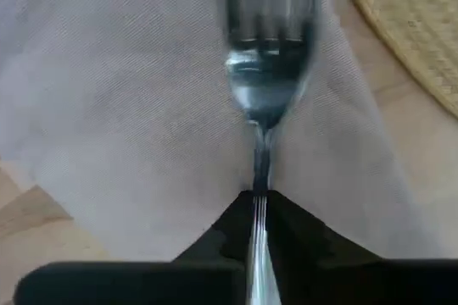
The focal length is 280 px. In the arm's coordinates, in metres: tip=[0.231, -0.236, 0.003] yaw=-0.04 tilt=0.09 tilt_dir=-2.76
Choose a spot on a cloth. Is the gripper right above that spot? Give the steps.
Cloth: pixel (98, 104)
Going straight down, the gripper lands at: (259, 192)
Error right in the image ≈ -0.065 m
Error up in the image ≈ 0.037 m
Image right, in the arm's axes = (cos(yaw), sin(yaw)) = (cos(-0.04), sin(-0.04)) = (0.999, -0.040)
Image up, in the arm's axes = (-sin(yaw), cos(yaw)) = (0.040, 0.999)
Move = error right × image right + error up × image up = -0.065 × (0.999, -0.040) + 0.037 × (0.040, 0.999) = (-0.063, 0.040) m
Target = tip + move = (0.231, -0.236) + (-0.063, 0.040) = (0.168, -0.196) m
Length of the move = √((-0.063)² + 0.040²) = 0.075 m
Lined up (within 0.02 m)? 0.075 ≥ 0.02, so no
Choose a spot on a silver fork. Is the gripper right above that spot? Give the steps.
Silver fork: pixel (268, 60)
Going straight down, the gripper lands at: (259, 192)
Error right in the image ≈ 0.001 m
Error up in the image ≈ 0.054 m
Image right, in the arm's axes = (cos(yaw), sin(yaw)) = (cos(-0.04), sin(-0.04)) = (0.999, -0.040)
Image up, in the arm's axes = (-sin(yaw), cos(yaw)) = (0.040, 0.999)
Move = error right × image right + error up × image up = 0.001 × (0.999, -0.040) + 0.054 × (0.040, 0.999) = (0.003, 0.054) m
Target = tip + move = (0.231, -0.236) + (0.003, 0.054) = (0.234, -0.182) m
Length of the move = √(0.003² + 0.054²) = 0.054 m
Lined up (within 0.02 m)? 0.054 ≥ 0.02, so no
